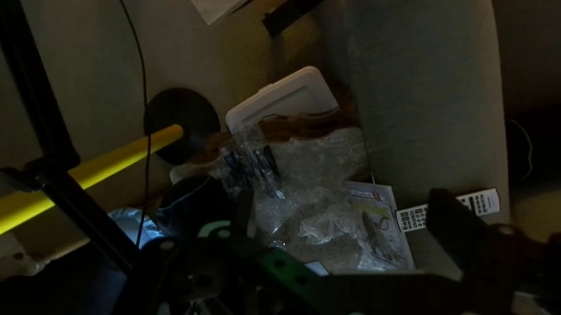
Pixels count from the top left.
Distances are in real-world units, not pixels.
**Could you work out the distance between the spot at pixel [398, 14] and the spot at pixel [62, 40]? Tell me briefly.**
Best guess: 1.47 metres.

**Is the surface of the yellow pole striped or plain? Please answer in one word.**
Plain

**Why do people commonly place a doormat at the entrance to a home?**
A doormat allows people to wipe dirt and moisture from their shoes before they enter.

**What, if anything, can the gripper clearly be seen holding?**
The gripper cannot clearly be seen holding anything, as the lower part of the photo is very dark.

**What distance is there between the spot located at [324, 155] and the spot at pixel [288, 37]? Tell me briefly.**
Close to 0.66 metres.

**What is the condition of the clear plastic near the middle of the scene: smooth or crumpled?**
It is crumpled.

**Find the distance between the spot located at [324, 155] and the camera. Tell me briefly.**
Somewhere near 0.82 metres.

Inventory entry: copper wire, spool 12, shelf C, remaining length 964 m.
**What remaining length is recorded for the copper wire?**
964 m

